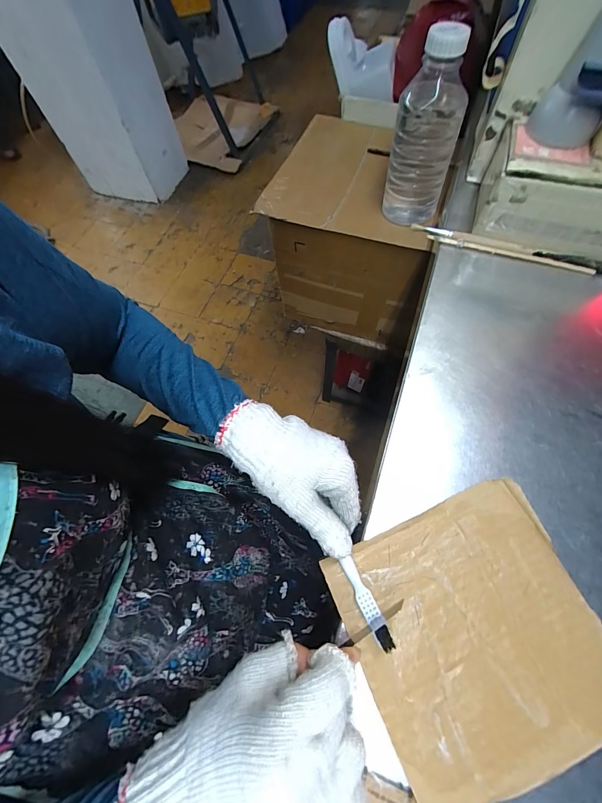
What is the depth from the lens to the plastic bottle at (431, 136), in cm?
46.9
